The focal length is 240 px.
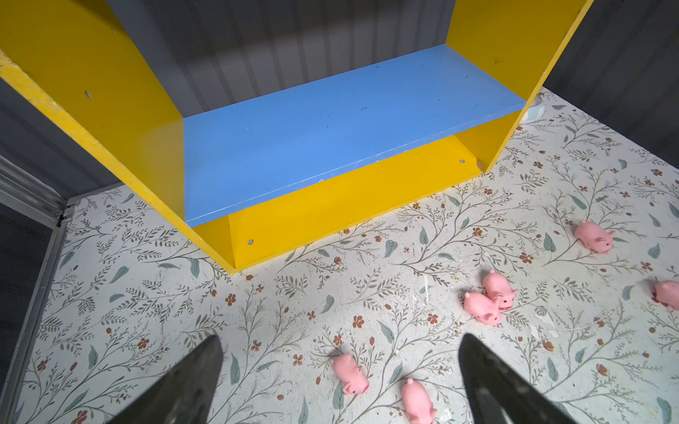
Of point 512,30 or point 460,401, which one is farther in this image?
point 512,30

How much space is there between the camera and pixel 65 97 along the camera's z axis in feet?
0.544

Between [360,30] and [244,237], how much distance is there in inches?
18.50

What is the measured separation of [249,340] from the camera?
33.5cm

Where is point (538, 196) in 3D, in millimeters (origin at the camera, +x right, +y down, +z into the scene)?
(359, -27, 430)

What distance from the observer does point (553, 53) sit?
29.9 cm

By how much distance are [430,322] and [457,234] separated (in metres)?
0.147

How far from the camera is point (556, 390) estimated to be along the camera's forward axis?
0.283 m

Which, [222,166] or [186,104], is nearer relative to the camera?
[222,166]

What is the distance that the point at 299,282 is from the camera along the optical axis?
0.375 meters

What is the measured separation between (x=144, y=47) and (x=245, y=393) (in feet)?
1.747

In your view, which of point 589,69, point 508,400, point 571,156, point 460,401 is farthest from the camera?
point 589,69

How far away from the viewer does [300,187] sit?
301mm

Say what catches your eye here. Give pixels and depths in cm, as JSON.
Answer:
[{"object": "floral mat", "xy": [147, 294], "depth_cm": 38.1}]

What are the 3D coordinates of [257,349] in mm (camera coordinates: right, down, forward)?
(-114, 177, 329)

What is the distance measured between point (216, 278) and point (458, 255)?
392 mm

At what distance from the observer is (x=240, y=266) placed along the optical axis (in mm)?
385

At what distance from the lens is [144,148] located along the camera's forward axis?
0.242 metres
